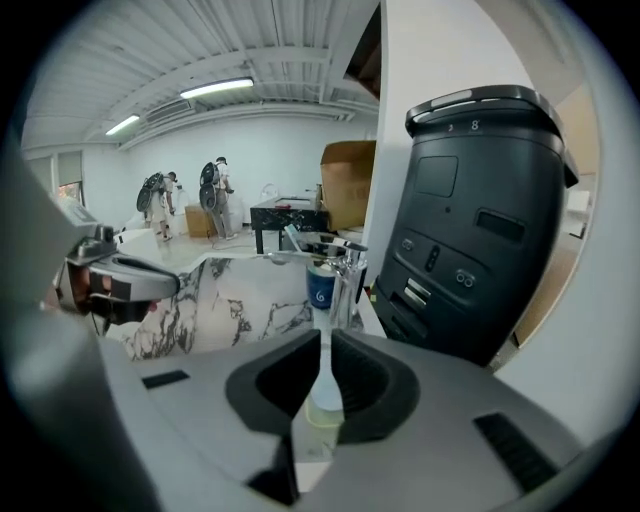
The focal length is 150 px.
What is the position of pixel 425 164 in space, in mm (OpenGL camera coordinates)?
(338, 301, -409)

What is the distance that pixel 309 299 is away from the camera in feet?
1.03

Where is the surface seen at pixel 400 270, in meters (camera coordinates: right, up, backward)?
(0.295, -0.066, -0.553)

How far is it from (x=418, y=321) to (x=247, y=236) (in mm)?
3159

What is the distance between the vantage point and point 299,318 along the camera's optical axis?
440mm

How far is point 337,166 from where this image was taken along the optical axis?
0.93 metres

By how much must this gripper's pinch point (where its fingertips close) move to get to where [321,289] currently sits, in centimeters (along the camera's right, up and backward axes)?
(0.0, -1.4, -17.1)

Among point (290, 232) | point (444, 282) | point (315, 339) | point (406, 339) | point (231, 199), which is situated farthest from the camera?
point (231, 199)

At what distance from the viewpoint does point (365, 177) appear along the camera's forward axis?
950 millimetres

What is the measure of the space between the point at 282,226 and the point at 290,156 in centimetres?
275.1

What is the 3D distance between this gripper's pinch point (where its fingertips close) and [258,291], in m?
0.41

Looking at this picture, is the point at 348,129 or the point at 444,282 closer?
the point at 444,282

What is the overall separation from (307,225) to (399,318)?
0.75m

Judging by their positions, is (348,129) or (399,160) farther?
(348,129)

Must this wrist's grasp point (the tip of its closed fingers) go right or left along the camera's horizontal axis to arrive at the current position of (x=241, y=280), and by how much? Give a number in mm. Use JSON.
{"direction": "left", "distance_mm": 252}

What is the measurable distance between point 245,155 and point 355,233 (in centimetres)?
319.0

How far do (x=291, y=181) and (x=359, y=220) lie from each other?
2.63 m

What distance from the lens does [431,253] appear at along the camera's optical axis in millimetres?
415

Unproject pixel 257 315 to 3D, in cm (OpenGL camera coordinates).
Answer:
(-20.8, -19.0, -42.2)

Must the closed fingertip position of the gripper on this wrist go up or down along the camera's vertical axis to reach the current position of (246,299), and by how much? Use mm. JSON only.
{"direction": "down", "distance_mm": 101}

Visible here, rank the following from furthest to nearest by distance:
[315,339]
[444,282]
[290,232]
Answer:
[444,282] > [290,232] > [315,339]

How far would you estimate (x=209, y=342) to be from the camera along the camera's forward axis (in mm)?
303

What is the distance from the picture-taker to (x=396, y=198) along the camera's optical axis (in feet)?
2.43

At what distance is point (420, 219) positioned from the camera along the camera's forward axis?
0.46m

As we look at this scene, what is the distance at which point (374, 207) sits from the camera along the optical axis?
0.77 meters

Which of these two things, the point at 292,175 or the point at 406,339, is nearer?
the point at 406,339

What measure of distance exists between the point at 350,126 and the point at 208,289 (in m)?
3.95
